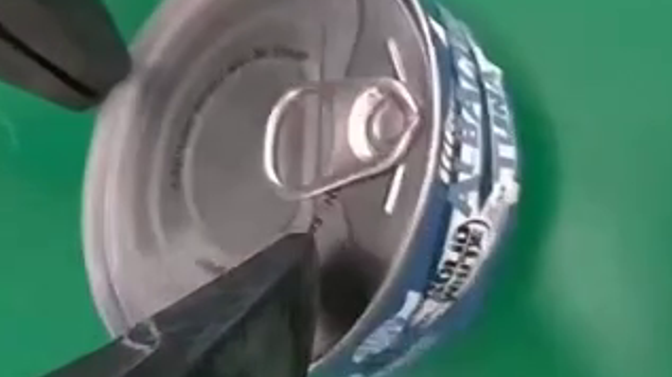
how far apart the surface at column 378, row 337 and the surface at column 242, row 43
2.6 inches

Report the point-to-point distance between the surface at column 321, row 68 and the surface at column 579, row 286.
2.6 inches

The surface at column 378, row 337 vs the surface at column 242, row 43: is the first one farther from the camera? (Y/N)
N

